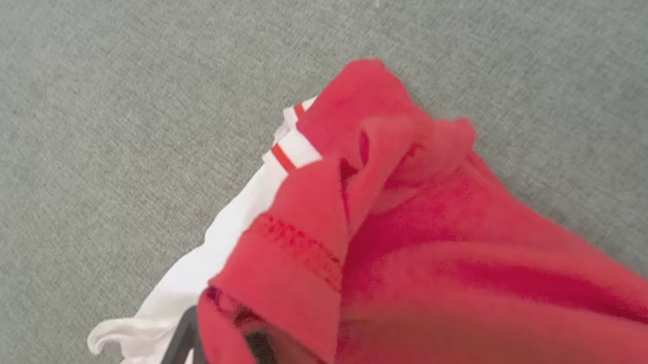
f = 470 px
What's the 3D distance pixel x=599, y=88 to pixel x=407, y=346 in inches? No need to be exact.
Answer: 4 inches
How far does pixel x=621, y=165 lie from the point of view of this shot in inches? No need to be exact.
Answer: 7 inches
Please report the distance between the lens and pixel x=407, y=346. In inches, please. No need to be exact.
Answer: 6 inches
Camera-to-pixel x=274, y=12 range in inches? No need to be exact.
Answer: 9 inches
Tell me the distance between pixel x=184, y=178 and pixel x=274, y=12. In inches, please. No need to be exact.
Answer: 3 inches
